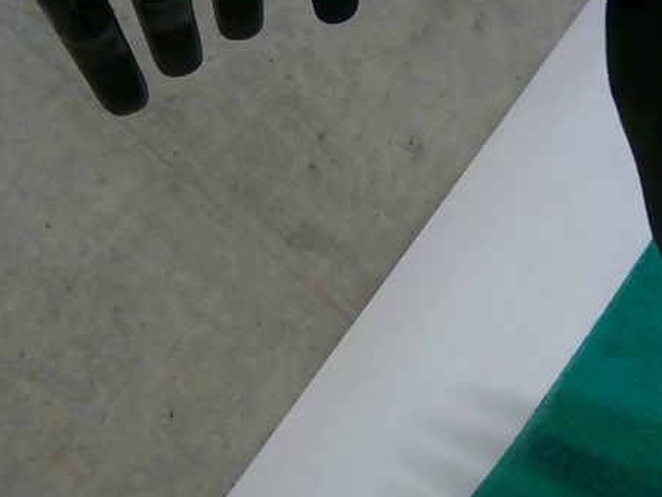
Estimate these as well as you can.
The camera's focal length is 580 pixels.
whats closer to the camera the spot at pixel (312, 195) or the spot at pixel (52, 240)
Measured from the camera, the closer of the spot at pixel (312, 195) and the spot at pixel (52, 240) is the spot at pixel (52, 240).
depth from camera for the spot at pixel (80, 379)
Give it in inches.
The spot at pixel (80, 379) has a depth from the camera of 23 inches.
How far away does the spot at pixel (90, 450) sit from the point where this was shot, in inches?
The spot at pixel (90, 450) is at a depth of 23 inches.
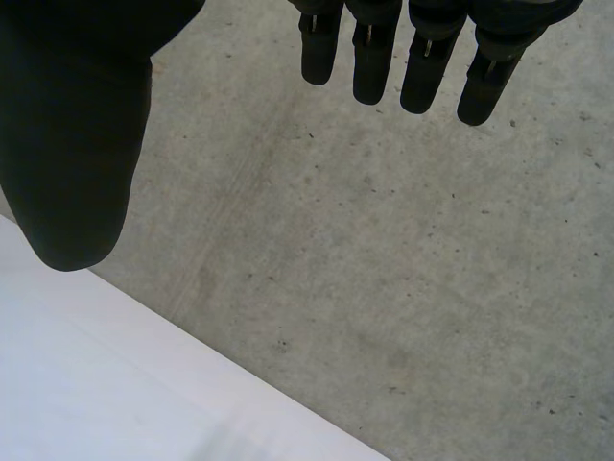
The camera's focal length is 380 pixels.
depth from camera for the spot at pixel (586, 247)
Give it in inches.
The spot at pixel (586, 247) has a depth from the camera of 24 inches.
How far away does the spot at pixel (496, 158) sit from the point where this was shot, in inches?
The spot at pixel (496, 158) is at a depth of 25 inches.
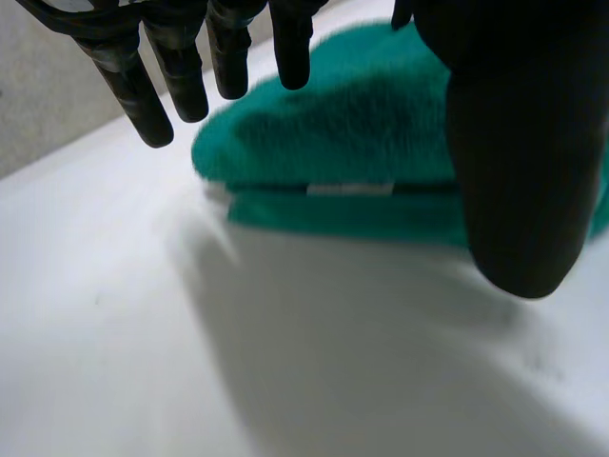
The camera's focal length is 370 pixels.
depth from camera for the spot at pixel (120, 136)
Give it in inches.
The spot at pixel (120, 136) has a depth from the camera of 22 inches.
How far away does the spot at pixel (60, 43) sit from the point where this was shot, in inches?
The spot at pixel (60, 43) is at a depth of 22 inches.
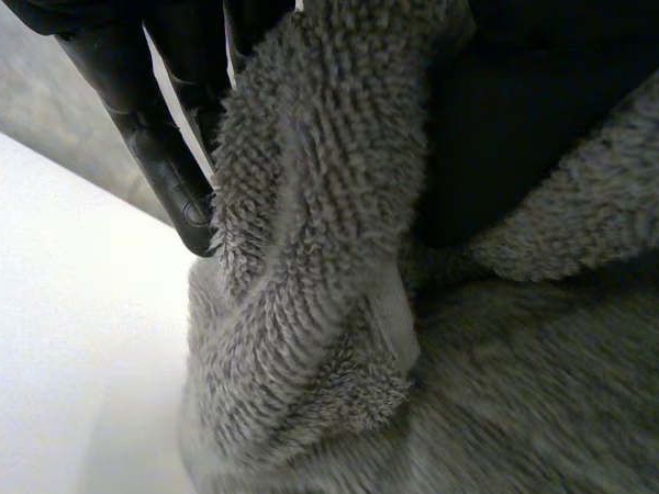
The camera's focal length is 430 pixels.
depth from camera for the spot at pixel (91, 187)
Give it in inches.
The spot at pixel (91, 187) has a depth from the camera of 17 inches.
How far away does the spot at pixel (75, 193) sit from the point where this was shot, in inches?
The spot at pixel (75, 193) is at a depth of 16 inches.
